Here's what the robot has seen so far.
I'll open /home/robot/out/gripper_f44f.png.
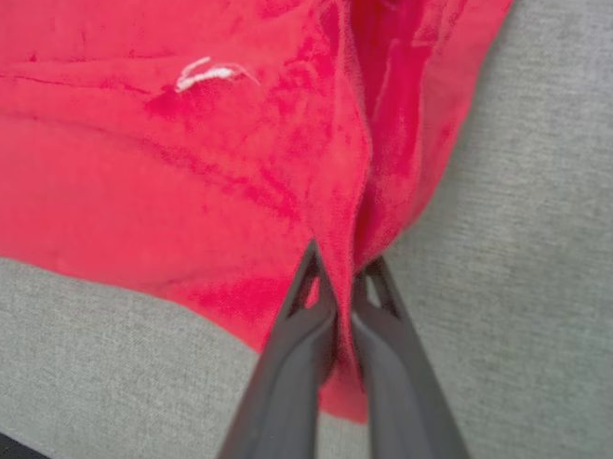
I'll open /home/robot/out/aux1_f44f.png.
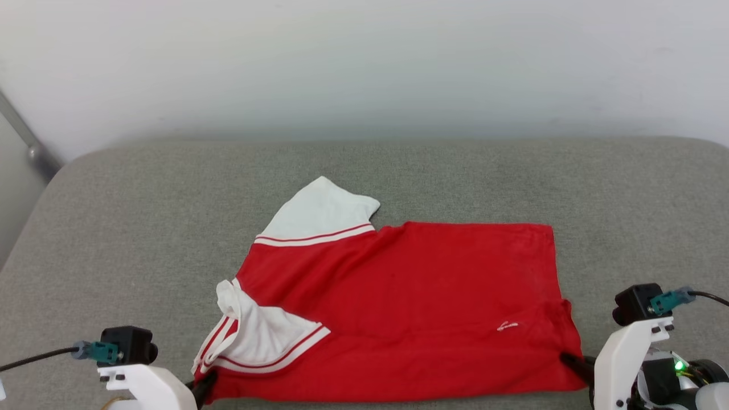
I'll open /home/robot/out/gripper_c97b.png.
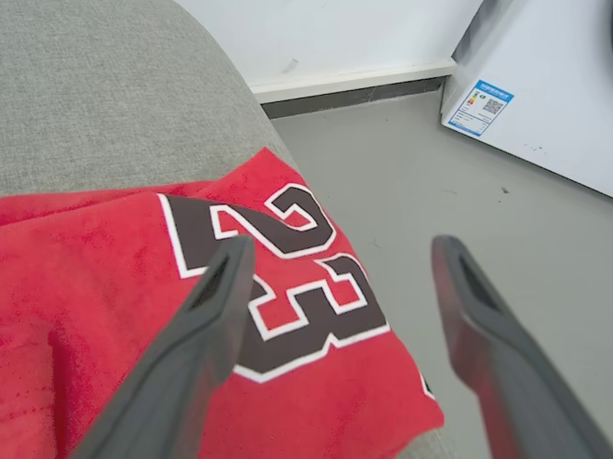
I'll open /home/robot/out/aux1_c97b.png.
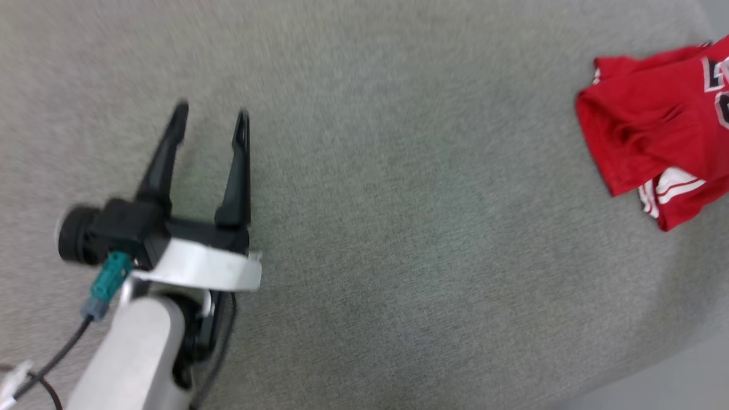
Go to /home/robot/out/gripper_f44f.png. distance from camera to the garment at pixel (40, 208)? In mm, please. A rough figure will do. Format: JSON {"answer_mm": 188}
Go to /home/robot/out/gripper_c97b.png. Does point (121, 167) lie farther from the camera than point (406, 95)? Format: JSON {"answer": false}
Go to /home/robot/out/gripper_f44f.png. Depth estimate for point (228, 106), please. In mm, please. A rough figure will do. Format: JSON {"answer_mm": 161}
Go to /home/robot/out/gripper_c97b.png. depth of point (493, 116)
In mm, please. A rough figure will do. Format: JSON {"answer_mm": 880}
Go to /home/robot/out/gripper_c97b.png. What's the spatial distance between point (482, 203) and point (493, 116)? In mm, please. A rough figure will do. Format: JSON {"answer_mm": 173}
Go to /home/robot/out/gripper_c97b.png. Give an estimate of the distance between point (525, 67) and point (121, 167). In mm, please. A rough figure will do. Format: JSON {"answer_mm": 773}
